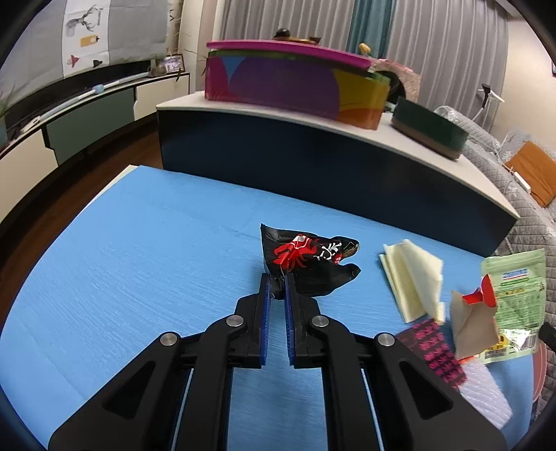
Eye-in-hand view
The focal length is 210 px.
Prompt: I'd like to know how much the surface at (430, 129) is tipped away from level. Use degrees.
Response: 85

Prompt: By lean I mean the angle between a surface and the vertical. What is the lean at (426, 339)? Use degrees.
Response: 59

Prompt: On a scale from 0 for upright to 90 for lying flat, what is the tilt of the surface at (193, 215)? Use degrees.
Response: 90

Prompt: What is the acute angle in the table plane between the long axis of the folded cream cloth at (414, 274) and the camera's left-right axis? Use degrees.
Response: 80

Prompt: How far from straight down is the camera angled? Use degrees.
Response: 47

